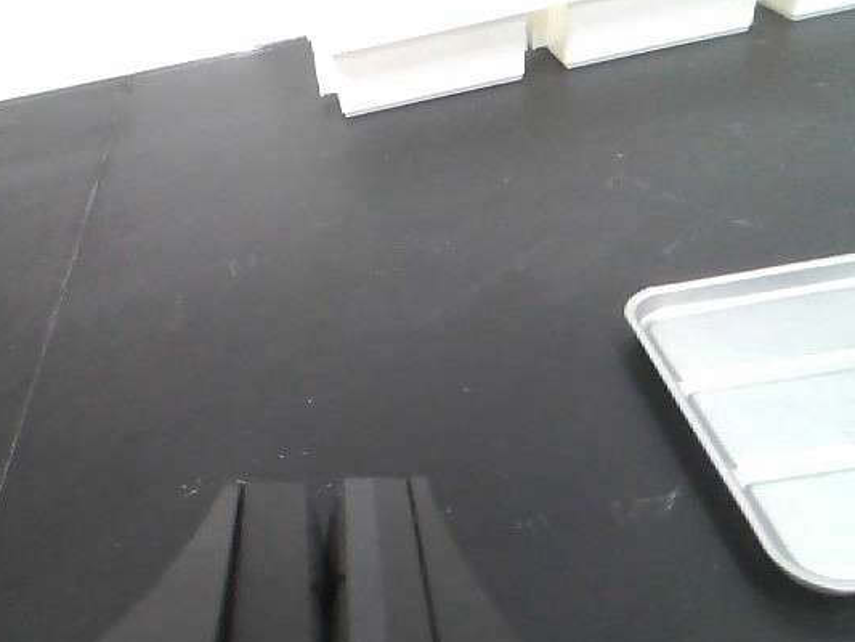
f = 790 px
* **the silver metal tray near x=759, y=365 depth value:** 30 centimeters.
